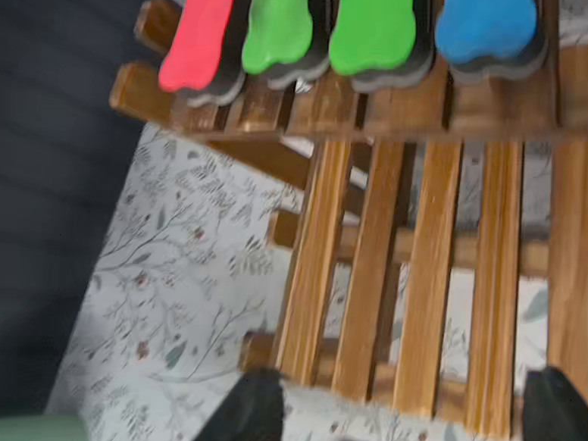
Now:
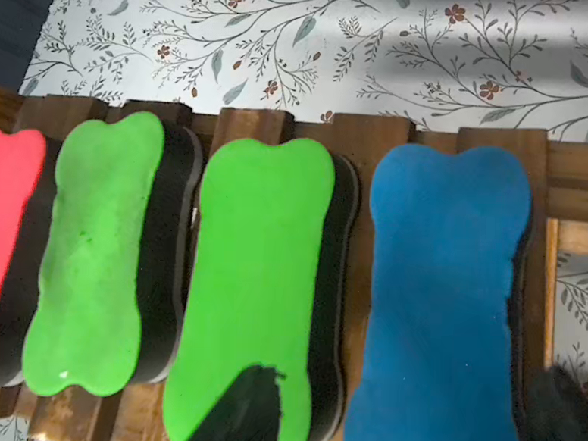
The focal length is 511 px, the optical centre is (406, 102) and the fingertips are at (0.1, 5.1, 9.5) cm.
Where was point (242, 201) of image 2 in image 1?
out of view
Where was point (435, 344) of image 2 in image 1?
out of view
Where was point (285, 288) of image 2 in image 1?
out of view
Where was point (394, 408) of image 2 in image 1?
[463, 8]
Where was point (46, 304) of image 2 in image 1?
[253, 29]
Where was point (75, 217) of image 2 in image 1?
out of view
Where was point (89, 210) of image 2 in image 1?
out of view
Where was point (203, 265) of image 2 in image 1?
out of view
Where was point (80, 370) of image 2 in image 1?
[277, 50]
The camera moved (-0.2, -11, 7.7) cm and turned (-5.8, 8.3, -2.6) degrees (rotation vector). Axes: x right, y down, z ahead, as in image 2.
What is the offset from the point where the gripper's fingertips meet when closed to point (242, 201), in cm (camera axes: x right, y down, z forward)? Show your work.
Match in image 1: out of view, so can't triangulate
Depth by eye: about 13.3 cm
Right of the camera: about -4.3 cm
Down from the camera: about 2.4 cm
Offset = (right, down, depth) - fingertips = (-4.3, 2.4, 13.3) - (0.1, 5.1, 9.5) = (-4.4, -2.7, 3.8) cm
Is that point where the fingertips would close? no
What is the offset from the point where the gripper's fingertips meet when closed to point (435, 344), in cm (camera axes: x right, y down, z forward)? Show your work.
Match in image 1: out of view, so can't triangulate
Depth by eye: about 10.9 cm
Right of the camera: about 0.6 cm
Down from the camera: about 4.8 cm
Offset = (right, down, depth) - fingertips = (0.6, 4.8, 10.9) - (0.1, 5.1, 9.5) = (0.5, -0.3, 1.4) cm
Is that point where the fingertips would close? maybe
